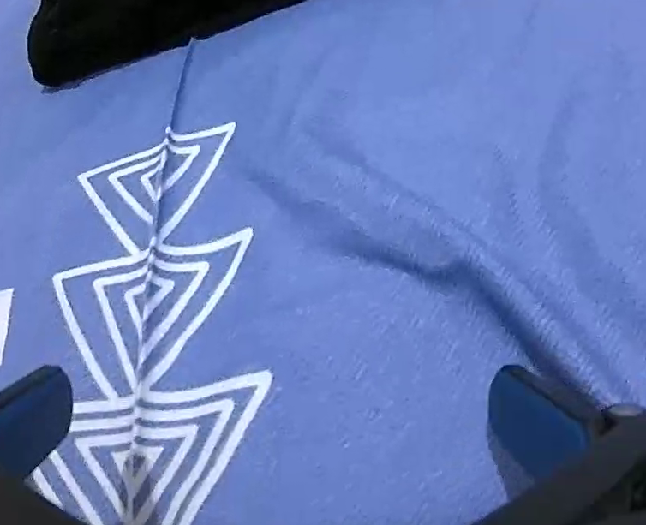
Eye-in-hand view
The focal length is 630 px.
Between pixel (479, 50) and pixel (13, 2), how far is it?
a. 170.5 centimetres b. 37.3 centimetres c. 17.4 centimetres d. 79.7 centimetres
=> b. 37.3 centimetres
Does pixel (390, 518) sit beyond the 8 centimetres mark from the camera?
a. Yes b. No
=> a. Yes
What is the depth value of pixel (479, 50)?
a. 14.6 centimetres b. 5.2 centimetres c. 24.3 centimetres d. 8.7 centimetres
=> c. 24.3 centimetres
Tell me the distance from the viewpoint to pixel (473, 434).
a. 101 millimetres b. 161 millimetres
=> b. 161 millimetres
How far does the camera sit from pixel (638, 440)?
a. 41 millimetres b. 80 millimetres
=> b. 80 millimetres
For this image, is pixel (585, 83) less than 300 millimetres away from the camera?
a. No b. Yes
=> b. Yes
